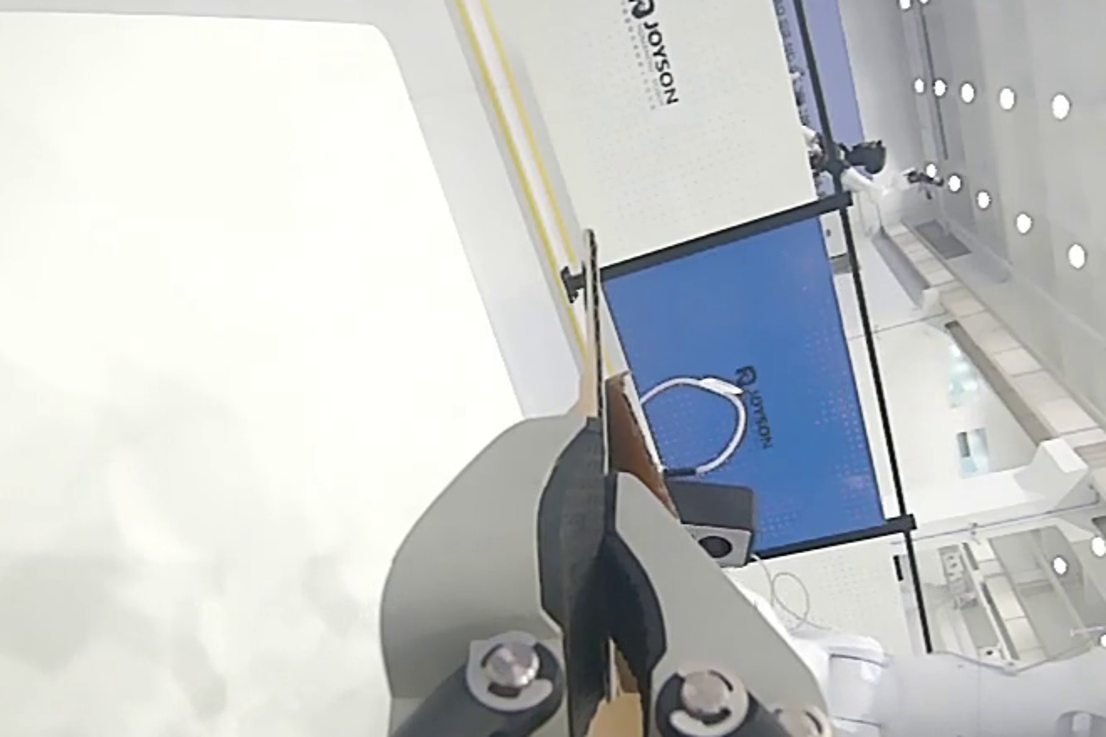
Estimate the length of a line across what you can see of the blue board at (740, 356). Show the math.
Real size ≈ 139.9 cm
Edges: (709, 248), (794, 543)
Size in pixels = √((794 - 709)² + (543 - 248)²) = 307 px
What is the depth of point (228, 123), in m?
0.495
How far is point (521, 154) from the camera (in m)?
3.138
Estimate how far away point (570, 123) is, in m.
3.055
